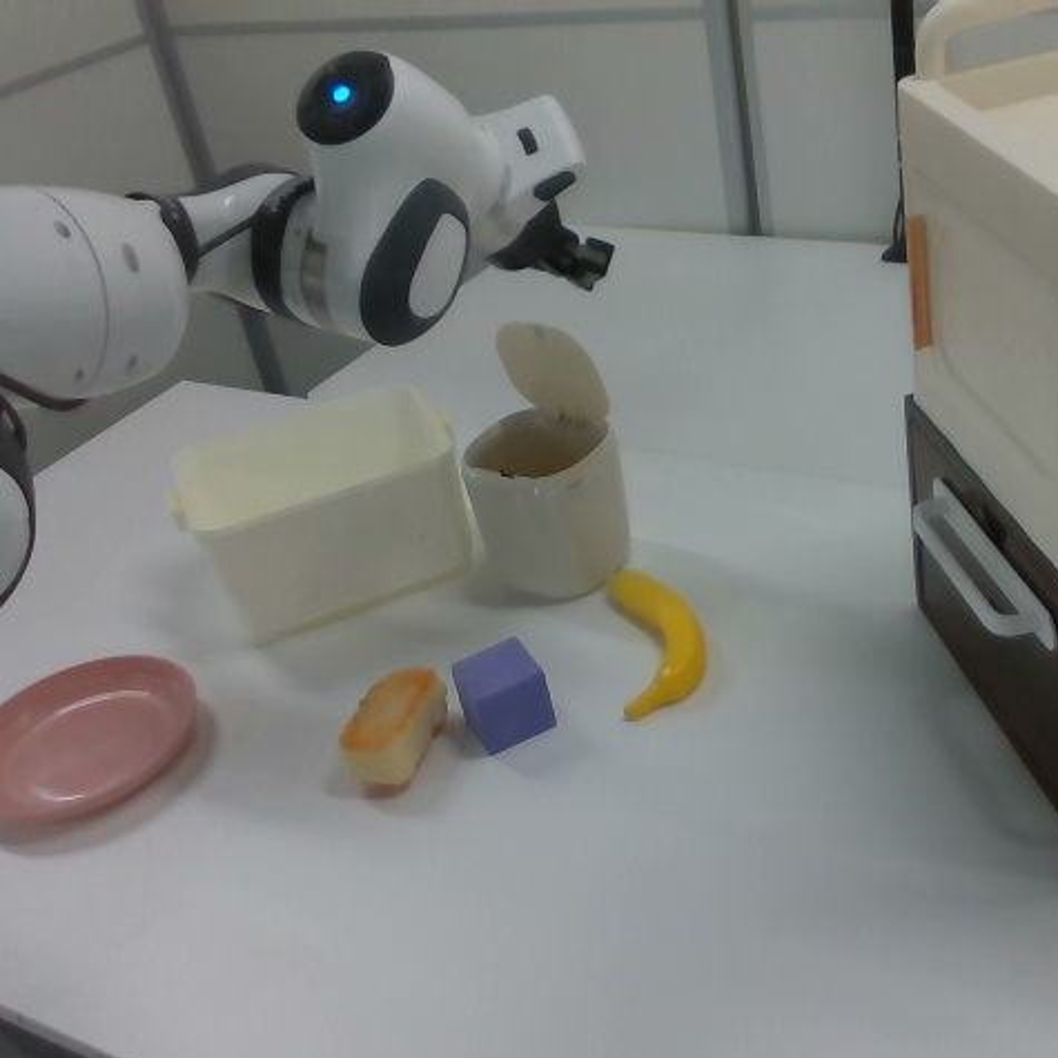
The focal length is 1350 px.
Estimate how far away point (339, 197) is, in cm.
86.0
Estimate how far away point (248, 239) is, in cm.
90.0
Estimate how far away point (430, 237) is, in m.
0.88
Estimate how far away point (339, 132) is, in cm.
84.3
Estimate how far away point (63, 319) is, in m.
0.65
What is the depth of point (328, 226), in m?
0.87
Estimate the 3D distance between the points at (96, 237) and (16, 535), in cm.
16.8
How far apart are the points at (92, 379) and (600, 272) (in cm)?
46.9
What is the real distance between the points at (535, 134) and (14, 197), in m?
0.40
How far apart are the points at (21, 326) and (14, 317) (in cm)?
0.5
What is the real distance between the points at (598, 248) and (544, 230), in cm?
6.0
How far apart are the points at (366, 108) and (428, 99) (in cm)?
4.6
